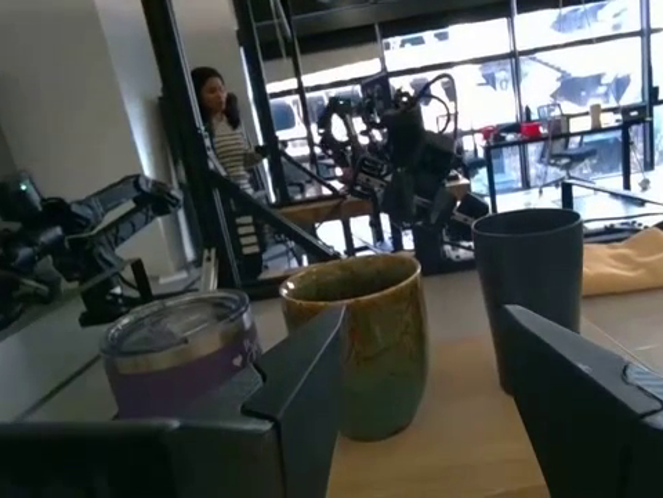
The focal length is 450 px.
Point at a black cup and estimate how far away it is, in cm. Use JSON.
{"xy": [528, 241], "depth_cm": 29.5}
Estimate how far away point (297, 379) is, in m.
0.068
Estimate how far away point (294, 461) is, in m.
0.064
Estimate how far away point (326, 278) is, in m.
0.337
